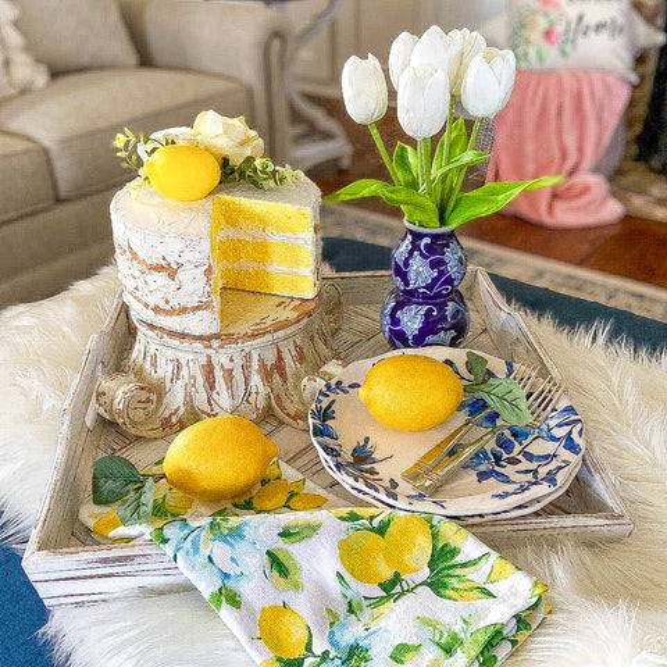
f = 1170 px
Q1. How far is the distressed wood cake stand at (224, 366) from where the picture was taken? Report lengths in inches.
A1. Its depth is about 39.2 inches.

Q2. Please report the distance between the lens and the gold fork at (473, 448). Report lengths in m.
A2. Close to 0.911 meters.

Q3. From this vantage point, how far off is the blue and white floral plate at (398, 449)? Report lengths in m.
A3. Depth: 0.928 meters.

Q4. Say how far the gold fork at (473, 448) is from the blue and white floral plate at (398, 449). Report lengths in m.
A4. It comes to 0.060 meters.

